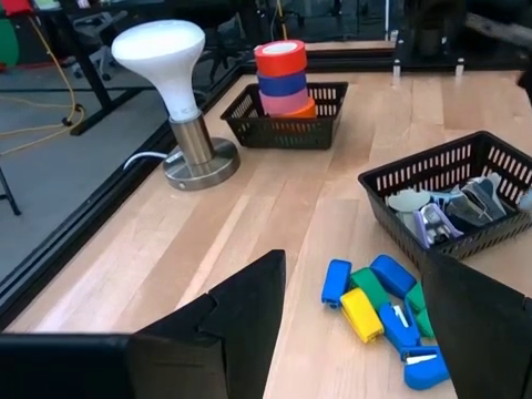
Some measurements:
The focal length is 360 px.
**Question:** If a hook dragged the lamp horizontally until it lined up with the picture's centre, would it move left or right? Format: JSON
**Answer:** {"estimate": "right"}

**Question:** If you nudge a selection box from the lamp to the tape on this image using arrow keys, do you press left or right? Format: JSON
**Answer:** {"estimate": "right"}

